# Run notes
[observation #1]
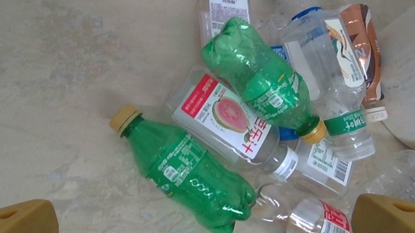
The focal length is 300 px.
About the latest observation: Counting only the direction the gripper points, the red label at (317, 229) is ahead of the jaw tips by 5.3 inches.
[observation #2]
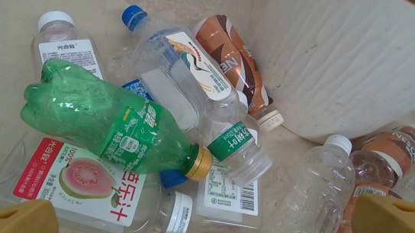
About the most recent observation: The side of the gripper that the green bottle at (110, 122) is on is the left.
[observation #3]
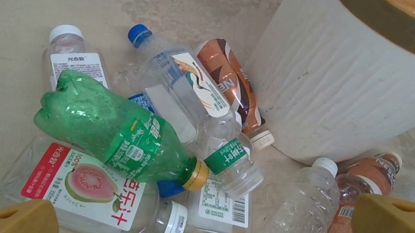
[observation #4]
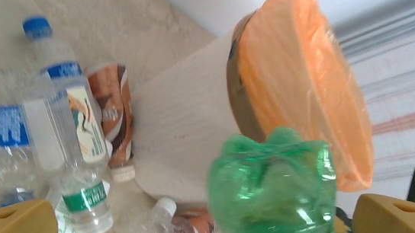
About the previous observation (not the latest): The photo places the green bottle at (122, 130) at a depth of 9.6 inches.
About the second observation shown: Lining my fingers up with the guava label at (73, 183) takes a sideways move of 4.0 inches left.
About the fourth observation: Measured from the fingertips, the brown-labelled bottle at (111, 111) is 12.8 inches away.
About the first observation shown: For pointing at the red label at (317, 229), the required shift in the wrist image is down.
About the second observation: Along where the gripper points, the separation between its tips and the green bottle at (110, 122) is 4.9 inches.
